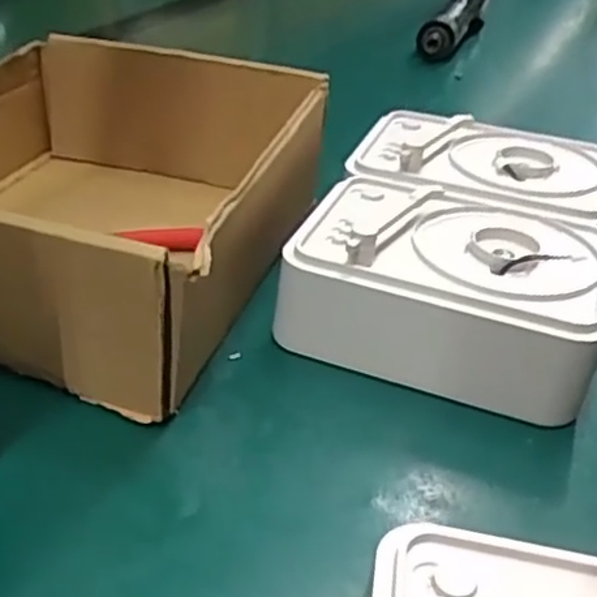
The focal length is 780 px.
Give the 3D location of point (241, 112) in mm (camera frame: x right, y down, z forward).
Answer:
(-32, -100, 439)

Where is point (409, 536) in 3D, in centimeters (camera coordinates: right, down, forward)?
(2.9, 6.1, 19.9)

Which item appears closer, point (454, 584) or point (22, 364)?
point (454, 584)

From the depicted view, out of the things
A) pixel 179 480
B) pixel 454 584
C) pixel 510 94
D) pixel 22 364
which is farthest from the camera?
pixel 510 94

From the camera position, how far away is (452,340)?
30.4cm

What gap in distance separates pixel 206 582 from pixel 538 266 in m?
0.181

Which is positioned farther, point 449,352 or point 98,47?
point 98,47

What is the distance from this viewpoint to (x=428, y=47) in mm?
711

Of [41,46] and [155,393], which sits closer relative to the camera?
[155,393]

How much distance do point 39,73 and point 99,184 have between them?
7.0cm

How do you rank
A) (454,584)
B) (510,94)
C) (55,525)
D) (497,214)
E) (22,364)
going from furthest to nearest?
1. (510,94)
2. (497,214)
3. (22,364)
4. (55,525)
5. (454,584)

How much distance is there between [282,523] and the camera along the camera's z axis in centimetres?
25.5

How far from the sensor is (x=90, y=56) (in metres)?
0.445

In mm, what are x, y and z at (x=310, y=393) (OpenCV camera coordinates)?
(5, 38, 313)

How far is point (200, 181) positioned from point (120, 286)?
0.217 m

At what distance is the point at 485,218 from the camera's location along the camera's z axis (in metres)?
0.360

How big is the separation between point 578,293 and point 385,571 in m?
0.162

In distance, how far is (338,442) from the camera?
29.2 centimetres

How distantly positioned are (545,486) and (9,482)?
186 mm

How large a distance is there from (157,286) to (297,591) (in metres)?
0.106

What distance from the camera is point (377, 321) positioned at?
12.25 inches

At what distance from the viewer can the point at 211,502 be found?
0.256 m

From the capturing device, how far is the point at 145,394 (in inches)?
10.87
